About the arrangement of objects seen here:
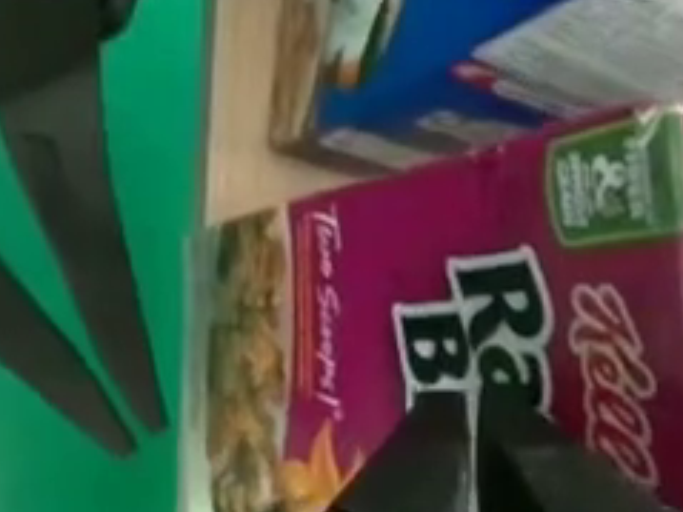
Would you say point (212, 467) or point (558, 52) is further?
point (212, 467)

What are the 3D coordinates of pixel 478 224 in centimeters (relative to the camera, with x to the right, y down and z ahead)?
(1.7, -0.4, 11.6)

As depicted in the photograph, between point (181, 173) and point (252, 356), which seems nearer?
point (252, 356)

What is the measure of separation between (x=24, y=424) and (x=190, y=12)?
0.530 feet

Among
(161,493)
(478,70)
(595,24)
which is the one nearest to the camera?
(595,24)

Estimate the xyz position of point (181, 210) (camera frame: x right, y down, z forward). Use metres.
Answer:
(-0.058, -0.017, 0.346)

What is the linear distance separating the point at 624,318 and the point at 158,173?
10.62 inches

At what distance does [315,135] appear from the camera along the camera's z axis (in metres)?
0.187

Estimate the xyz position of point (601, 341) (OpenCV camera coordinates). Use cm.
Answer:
(2.8, 0.9, 9.8)

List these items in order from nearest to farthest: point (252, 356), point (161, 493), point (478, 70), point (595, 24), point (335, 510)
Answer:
point (335, 510) → point (595, 24) → point (478, 70) → point (252, 356) → point (161, 493)

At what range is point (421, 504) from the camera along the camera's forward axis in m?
0.075

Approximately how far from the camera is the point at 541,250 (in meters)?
0.106

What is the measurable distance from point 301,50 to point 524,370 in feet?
0.347

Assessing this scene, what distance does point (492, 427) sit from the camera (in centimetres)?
9.3

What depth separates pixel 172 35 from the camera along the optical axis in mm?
354

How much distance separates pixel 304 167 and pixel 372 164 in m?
0.018

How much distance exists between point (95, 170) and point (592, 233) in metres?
0.079

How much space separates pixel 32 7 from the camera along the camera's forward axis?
0.435ft

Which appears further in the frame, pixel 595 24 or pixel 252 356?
pixel 252 356

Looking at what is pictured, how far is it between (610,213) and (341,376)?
0.057 metres

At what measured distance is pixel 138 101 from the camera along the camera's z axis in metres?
0.345

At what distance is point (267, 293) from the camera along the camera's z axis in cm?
16.3

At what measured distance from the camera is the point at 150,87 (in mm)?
348
